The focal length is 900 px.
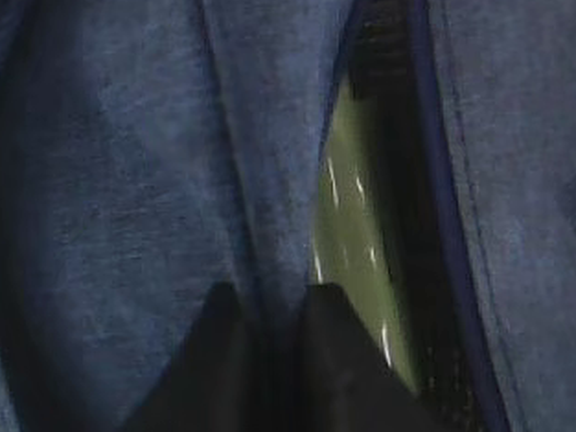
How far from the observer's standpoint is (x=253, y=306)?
0.356ft

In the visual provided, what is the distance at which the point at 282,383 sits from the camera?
0.106 m

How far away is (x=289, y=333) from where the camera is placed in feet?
0.345

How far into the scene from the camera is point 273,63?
104mm

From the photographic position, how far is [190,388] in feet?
0.300
